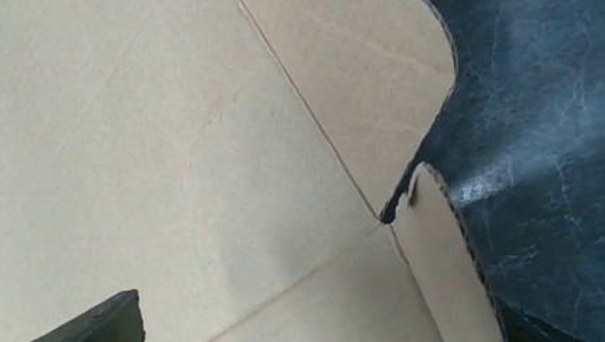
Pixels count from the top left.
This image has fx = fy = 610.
How far away does the spot at column 9, row 251 sit from the point where this was shot? Answer in a sentence.
Answer:
I'd estimate 26.5 centimetres.
which is deeper the spot at column 73, row 193 or the spot at column 204, row 99
Tell me briefly.
Answer:
The spot at column 73, row 193, by depth.
What is the distance between the camera and the spot at column 253, row 176? Tell me briefly.
Answer:
18.1 centimetres or so.
Depth difference? the spot at column 13, row 76 vs. the spot at column 323, row 198. Tell me briefly.
Answer:
Looks like 8.4 centimetres.
What's the z-distance of the spot at column 69, row 97 from the camera? Tell me briefly.
Answer:
Somewhere near 23.1 centimetres.
How far does the spot at column 253, row 176 sit from the spot at column 69, row 97? Tell me briefly.
Answer:
Straight line: 9.3 centimetres.
How far apart, point to point, are the spot at column 13, row 76 and the spot at column 204, row 99? Tell me briefly.
Answer:
Best guess: 10.7 centimetres.
